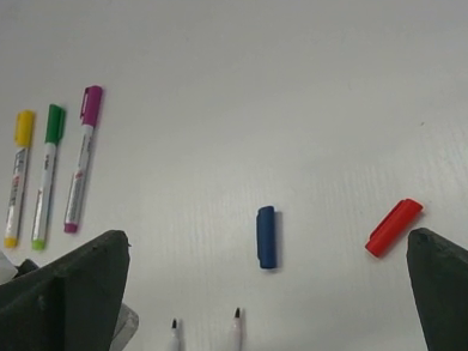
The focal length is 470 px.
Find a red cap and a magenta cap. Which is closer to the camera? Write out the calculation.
Red cap: pixel (407, 210), depth: about 28.4 cm
Magenta cap: pixel (92, 94), depth: about 43.7 cm
Depths: 28.4 < 43.7
Closer: red cap
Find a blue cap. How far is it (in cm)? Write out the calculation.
Pixel: (266, 216)
Endpoints: (265, 207), (268, 268)
Size in pixels = sqrt((268 - 265)^2 + (268 - 207)^2) = 61 px
Physical size: about 4.1 cm
Distance from the camera = focal length * physical size / size in pixels = 470 * 4.1 / 61 = 31.6 cm
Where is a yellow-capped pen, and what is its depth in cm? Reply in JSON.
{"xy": [24, 123], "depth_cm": 46.6}
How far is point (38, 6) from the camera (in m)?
0.539
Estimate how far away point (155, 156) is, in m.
0.393
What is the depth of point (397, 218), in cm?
28.5
